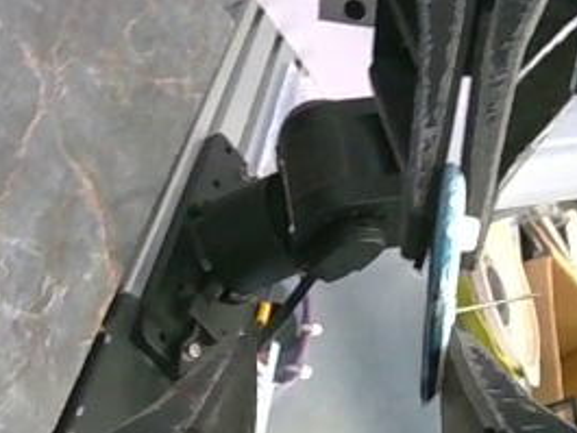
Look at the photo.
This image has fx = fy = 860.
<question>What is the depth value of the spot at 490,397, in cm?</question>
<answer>approximately 11.0 centimeters</answer>
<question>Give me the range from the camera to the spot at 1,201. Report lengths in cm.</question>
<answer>approximately 41.9 centimeters</answer>
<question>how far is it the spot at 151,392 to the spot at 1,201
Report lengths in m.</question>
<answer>approximately 0.124 meters</answer>
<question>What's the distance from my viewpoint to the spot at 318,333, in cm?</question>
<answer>approximately 63.7 centimeters</answer>
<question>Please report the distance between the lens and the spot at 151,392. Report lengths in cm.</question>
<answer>approximately 45.4 centimeters</answer>
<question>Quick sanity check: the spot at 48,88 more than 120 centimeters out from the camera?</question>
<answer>no</answer>
